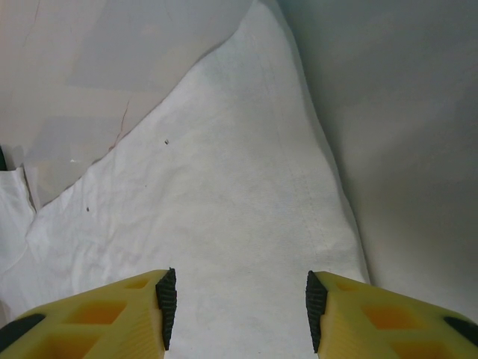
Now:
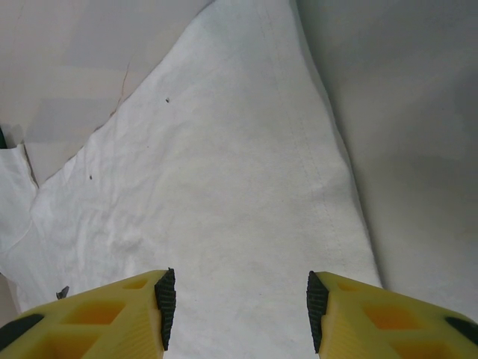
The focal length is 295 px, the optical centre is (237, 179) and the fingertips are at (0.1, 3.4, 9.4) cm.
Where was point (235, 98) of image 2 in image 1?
[236, 147]
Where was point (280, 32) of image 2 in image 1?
[284, 86]
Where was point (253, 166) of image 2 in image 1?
[254, 220]
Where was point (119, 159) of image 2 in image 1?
[116, 195]
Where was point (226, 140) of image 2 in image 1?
[226, 190]
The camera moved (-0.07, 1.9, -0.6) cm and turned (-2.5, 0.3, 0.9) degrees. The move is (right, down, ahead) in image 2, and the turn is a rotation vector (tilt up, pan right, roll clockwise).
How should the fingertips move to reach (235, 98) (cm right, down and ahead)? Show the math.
Match in image 1: (236, 147)
Lens distortion: small
Without the rotation = (236, 147) rotated by (2.5, -0.3, -0.9) degrees = (234, 134)
Shift in y = 134 - 98 = 36 px
Pixels from centre = 134 - 179 = -45 px
Depth = (focal length * move down - pixels from centre * move ahead) / shift = (295 * 1.9 - (-45) * (-0.6)) / 36 = (560.5 - 27) / 36 = 533.5 / 36 = 14.8 cm
Right of the camera = (x - centre x) * depth / focal length = (235 - 237) * 14.8 / 295 = -0.1 cm
Down from the camera = (y - centre y) * depth / focal length = (98 - 179) * 14.8 / 295 = -4.1 cm
From the fingertips = (right, down, depth) - fingertips = (-0.1, -4.1, 14.8) - (0.1, 3.4, 9.4) = (-0.2, -7.5, 5.4) cm
Between the fingers? no
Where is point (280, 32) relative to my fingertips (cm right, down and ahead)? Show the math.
Match in image 1: (284, 86)
Lens distortion: small
Without the rotation = (284, 86) rotated by (2.5, -0.3, -0.9) degrees = (282, 71)
Shift in y = 71 - 32 = 39 px
Pixels from centre = 71 - 179 = -108 px
Depth = (focal length * move down - pixels from centre * move ahead) / shift = (295 * 1.9 - (-108) * (-0.6)) / 39 = (560.5 - 64.8) / 39 = 495.7 / 39 = 12.7 cm
Right of the camera = (x - centre x) * depth / focal length = (280 - 237) * 12.7 / 295 = 1.9 cm
Down from the camera = (y - centre y) * depth / focal length = (32 - 179) * 12.7 / 295 = -6.3 cm
From the fingertips = (right, down, depth) - fingertips = (1.9, -6.3, 12.7) - (0.1, 3.4, 9.4) = (1.8, -9.7, 3.3) cm
Between the fingers? no
